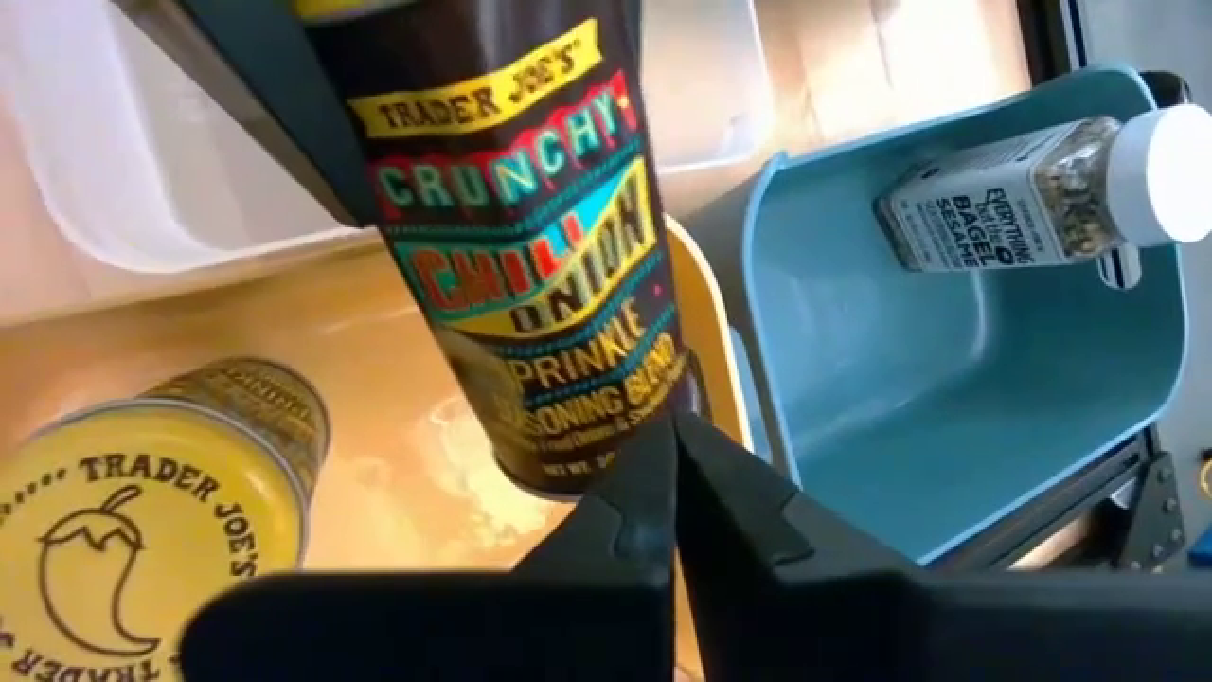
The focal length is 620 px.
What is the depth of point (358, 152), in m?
0.082
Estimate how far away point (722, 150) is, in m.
0.262
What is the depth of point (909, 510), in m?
0.230
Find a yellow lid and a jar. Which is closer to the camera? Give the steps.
Yellow lid: pixel (148, 502), depth ~ 9.7 cm
Jar: pixel (1063, 192), depth ~ 21.6 cm
Compare the depths: 9.7 < 21.6
Closer: yellow lid
